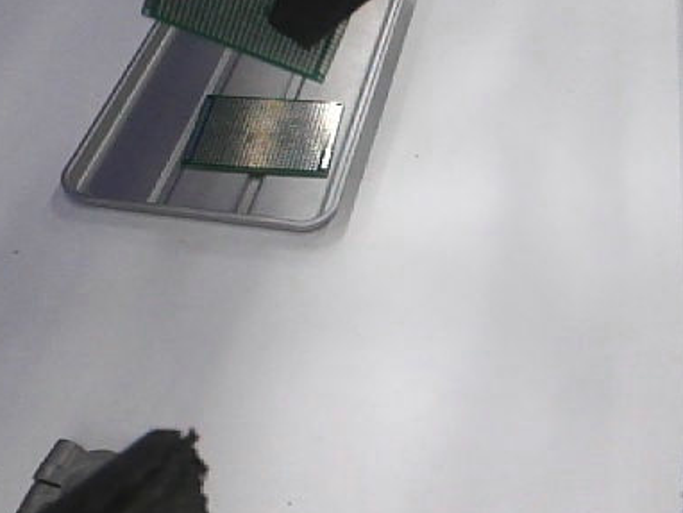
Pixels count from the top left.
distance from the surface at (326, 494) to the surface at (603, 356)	0.14 metres
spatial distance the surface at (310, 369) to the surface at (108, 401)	0.09 metres
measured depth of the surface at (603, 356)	0.39 metres
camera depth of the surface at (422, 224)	0.45 metres
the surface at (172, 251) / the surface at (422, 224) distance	0.13 metres
